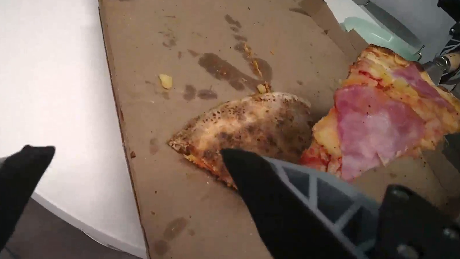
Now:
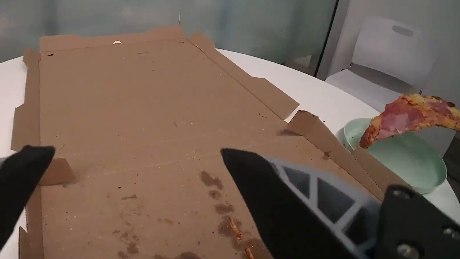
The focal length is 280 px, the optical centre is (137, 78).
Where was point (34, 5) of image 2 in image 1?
out of view
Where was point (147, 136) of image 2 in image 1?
out of view
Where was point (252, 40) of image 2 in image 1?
out of view
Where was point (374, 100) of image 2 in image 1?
hidden
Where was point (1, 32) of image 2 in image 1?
out of view
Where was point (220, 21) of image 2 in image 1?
out of view
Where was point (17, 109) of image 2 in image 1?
out of view
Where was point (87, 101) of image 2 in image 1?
out of view
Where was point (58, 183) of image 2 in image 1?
out of view
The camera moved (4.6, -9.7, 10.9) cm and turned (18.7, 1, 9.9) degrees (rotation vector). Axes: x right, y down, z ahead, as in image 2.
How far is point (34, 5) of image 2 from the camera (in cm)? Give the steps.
Match in image 1: out of view, so can't triangulate
Depth ≈ 77.4 cm
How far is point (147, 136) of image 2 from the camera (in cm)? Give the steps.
Match in image 1: out of view, so can't triangulate
Depth ≈ 42.1 cm
